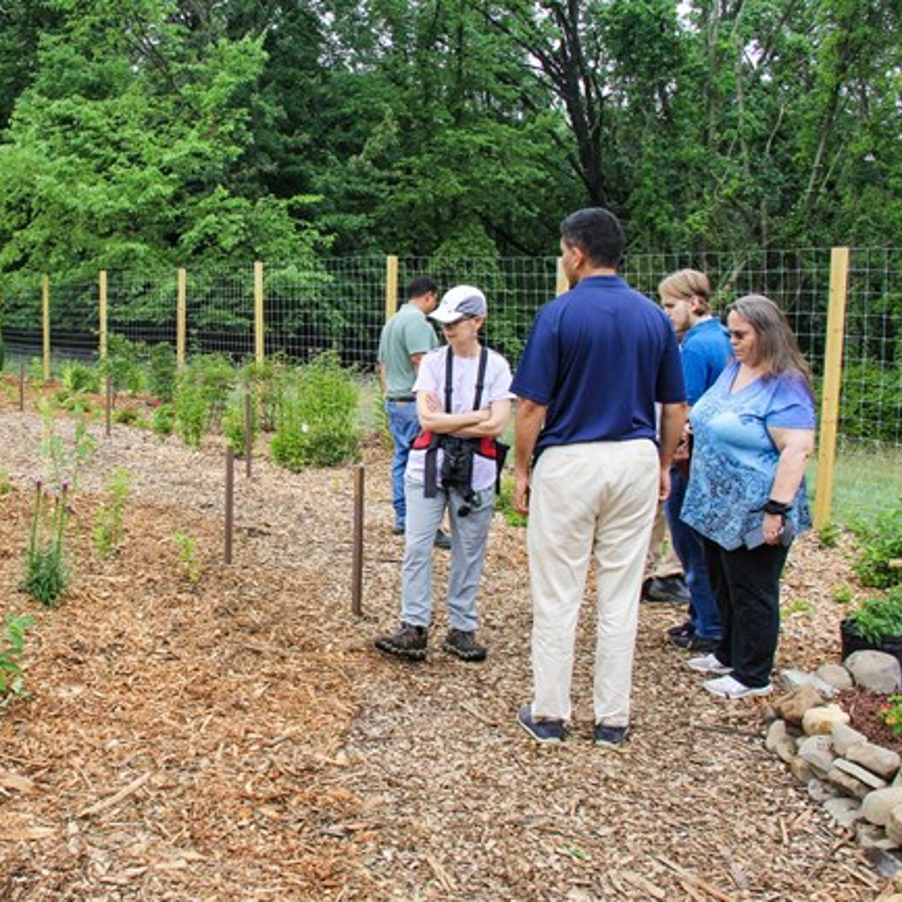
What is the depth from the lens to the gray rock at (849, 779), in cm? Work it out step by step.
Opposite edges: (832, 762), (866, 795)
Physical size parallel to the image plane ≈ 14.4 cm
Size in pixels = √((866 - 832)² + (795 - 762)²) = 47 px
Focal length ≈ 1110 px
Distance from the camera = focal length × physical size / size in pixels = 1110 × 14.4 / 47 = 340.1 cm
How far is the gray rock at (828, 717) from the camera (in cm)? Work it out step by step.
Opposite edges: (801, 727), (849, 716)
Physical size parallel to the image plane ≈ 16.5 cm
Size in pixels = √((849 - 801)² + (727 - 716)²) = 49 px
Distance from the camera = focal length × physical size / size in pixels = 1110 × 16.5 / 49 = 373.8 cm
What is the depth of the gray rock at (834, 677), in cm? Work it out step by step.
Opposite edges: (819, 666), (853, 687)
Physical size parallel to the image plane ≈ 15.0 cm
Size in pixels = √((853 - 819)² + (687 - 666)²) = 40 px
Distance from the camera = focal length × physical size / size in pixels = 1110 × 15.0 / 40 = 416.2 cm
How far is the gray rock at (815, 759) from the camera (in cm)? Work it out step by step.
Opposite edges: (819, 735), (819, 776)
Physical size parallel to the image plane ≈ 13.1 cm
Size in pixels = 776 - 735 = 41 px
Distance from the camera = focal length × physical size / size in pixels = 1110 × 13.1 / 41 = 354.7 cm
